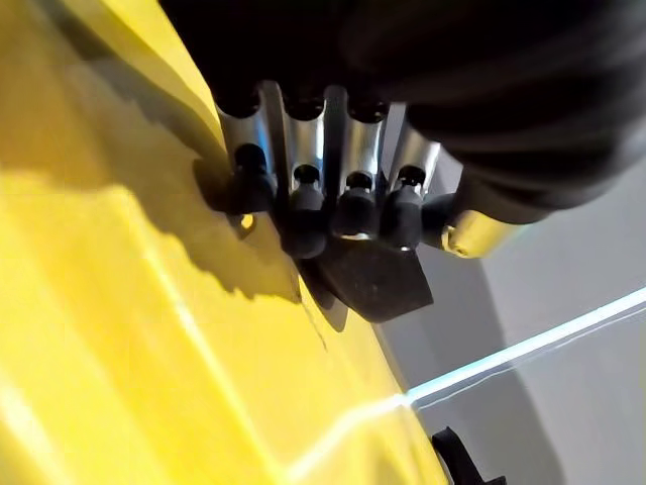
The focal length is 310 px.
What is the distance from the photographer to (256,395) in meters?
0.088

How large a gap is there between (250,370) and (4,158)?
0.227 feet

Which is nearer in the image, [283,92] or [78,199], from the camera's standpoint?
[78,199]

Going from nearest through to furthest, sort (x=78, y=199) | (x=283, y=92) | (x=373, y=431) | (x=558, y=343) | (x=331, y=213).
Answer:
(x=78, y=199) → (x=283, y=92) → (x=331, y=213) → (x=373, y=431) → (x=558, y=343)

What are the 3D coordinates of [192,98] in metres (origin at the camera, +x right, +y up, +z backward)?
(-0.054, 0.063, -0.124)

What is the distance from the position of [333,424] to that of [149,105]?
13.1 centimetres

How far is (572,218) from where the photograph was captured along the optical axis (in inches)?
31.27

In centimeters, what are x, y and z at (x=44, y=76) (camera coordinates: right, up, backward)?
(-5.8, 3.8, -6.4)

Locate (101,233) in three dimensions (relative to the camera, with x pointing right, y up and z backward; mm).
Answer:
(-45, 5, -62)

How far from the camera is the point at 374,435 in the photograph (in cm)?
17.7

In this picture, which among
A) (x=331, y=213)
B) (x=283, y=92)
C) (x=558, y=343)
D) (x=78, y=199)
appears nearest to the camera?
(x=78, y=199)

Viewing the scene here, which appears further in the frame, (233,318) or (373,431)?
(373,431)

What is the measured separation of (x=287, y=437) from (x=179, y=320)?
0.050m

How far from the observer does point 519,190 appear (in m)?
0.072

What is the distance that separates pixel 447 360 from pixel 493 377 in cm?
13.0

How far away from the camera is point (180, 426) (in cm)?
6.2

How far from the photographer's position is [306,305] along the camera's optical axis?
15.4cm

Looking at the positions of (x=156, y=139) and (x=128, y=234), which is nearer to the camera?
(x=128, y=234)

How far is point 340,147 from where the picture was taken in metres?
0.101

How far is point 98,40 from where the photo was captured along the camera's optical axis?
0.084 meters

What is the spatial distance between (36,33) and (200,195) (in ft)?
0.161

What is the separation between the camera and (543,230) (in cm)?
79.9

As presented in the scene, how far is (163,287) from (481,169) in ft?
0.236
